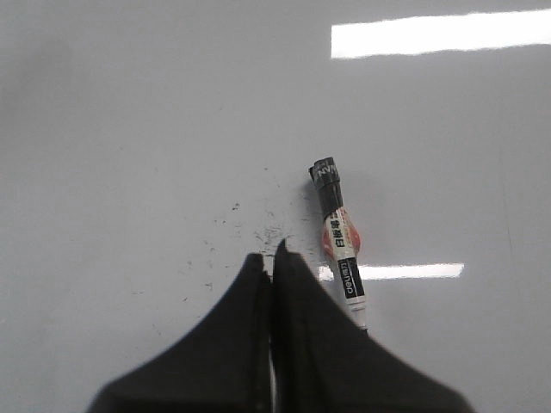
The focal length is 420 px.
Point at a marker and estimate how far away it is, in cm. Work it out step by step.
Position in the image: (341, 243)
Edges: (314, 162), (364, 313)
Apparent size = sqrt((364 - 314)**2 + (313 - 162)**2) = 159 px
Physical size ~ 11.9 cm
Distance = focal length * physical size / apparent size = 420 * 11.9 / 159 = 31.4 cm
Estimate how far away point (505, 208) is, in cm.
34.4
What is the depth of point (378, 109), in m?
0.369
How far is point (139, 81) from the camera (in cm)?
38.2
